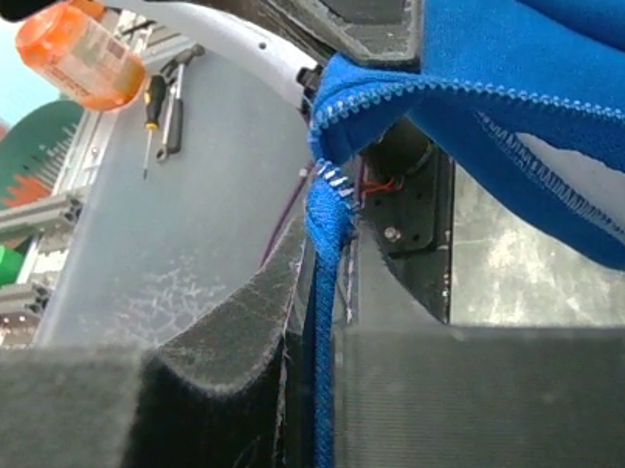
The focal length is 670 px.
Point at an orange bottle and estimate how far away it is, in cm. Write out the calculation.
Position in the image: (76, 55)
Opposite edges: (59, 87), (104, 26)
Size in pixels = √((104 − 59)² + (87 − 26)²) = 76 px
Actual size ≈ 9.7 cm
Depth = focal length × actual size ÷ size in pixels = 670 × 9.7 ÷ 76 = 85.5 cm
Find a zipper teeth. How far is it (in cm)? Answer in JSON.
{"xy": [369, 98], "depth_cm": 14.4}
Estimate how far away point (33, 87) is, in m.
2.352
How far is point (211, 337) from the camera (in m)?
0.080
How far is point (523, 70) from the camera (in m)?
0.159
